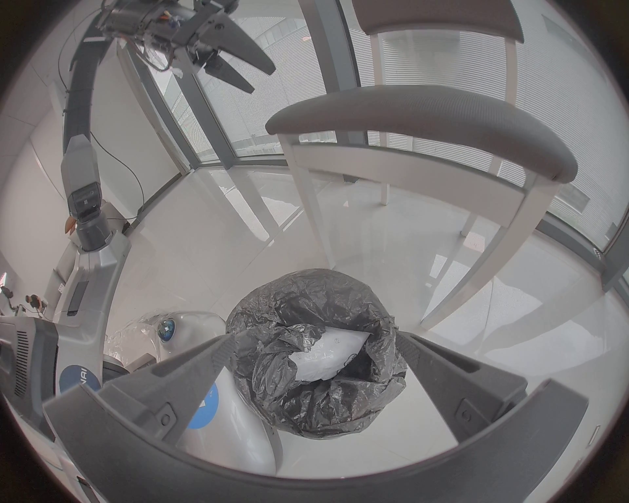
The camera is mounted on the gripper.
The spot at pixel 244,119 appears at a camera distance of 106.0 centimetres.
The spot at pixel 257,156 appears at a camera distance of 131.6 centimetres.
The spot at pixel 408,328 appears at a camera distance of 35.6 centimetres.
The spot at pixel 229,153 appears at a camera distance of 149.7 centimetres.
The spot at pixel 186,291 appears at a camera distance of 64.7 centimetres.
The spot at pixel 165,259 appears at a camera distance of 86.7 centimetres.
